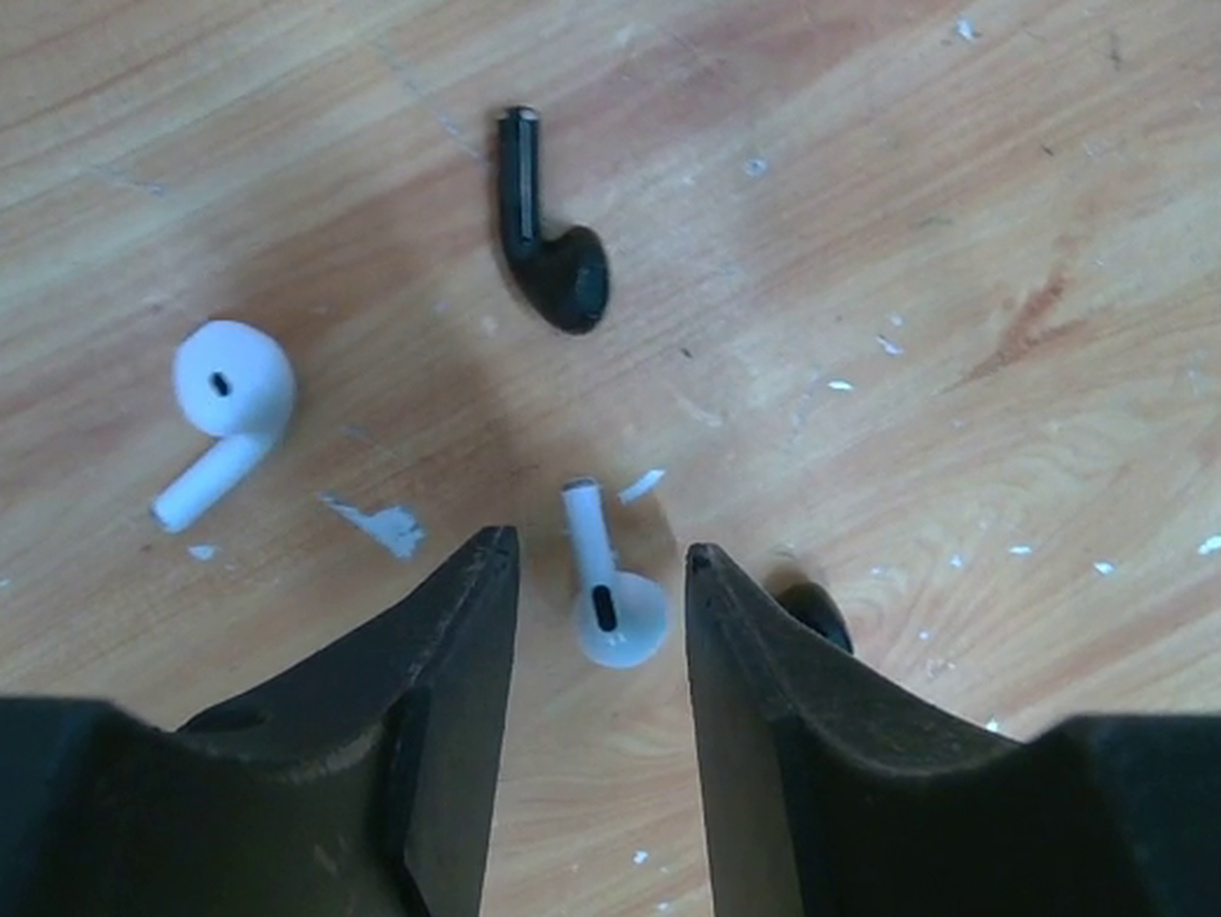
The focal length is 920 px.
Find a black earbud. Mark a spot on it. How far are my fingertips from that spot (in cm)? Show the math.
Where the fingertips would meet: at (592, 554), depth ≈ 14.9 cm
Black earbud: at (560, 274), depth ≈ 12.8 cm
Forward = object depth − fingertip depth = 12.8 − 14.9 = -2.1 cm
Right of the fingertips ≈ -0.4 cm
Down from the fingertips ≈ -4.2 cm
Distance = √(forward² + right² + down²) = √((-2.1)² + (-0.4)² + (-4.2)²) = 4.7 cm
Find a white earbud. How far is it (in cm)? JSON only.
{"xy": [232, 373], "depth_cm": 12.3}
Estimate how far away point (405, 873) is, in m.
0.074
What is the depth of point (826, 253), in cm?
14.8
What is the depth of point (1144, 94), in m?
0.152
